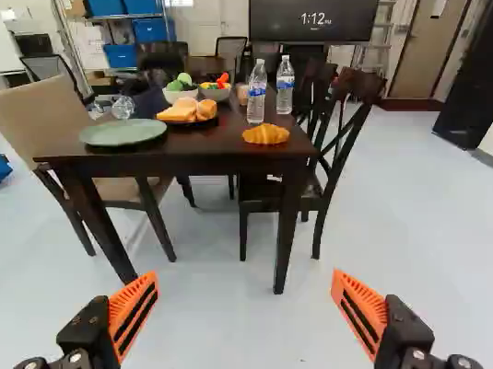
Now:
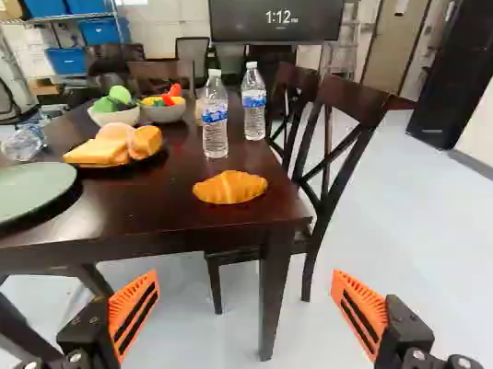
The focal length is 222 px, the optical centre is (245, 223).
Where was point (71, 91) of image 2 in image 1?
[123, 83]
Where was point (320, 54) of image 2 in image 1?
[352, 54]
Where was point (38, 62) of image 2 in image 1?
[95, 56]
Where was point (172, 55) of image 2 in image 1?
[213, 53]
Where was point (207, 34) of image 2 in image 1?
[246, 34]
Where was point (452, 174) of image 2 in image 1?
[472, 171]
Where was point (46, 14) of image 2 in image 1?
[105, 13]
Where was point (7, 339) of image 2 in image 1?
[107, 234]
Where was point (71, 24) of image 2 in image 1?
[124, 23]
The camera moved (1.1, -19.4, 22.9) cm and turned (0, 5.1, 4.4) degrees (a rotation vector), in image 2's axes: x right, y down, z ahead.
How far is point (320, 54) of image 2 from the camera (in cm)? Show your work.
Same point in image 1: (352, 54)
Lens distortion: small
Corrected for the turn = (352, 54) rotated by (0, -5.1, -4.4) degrees = (316, 53)
Disparity in x = 316 - 320 = -4 px, too small to triangulate
Depth ≈ 392.3 cm
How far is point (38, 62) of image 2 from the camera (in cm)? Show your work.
Same point in image 1: (95, 56)
Lens distortion: too large to triangulate
Depth ≈ 273.7 cm
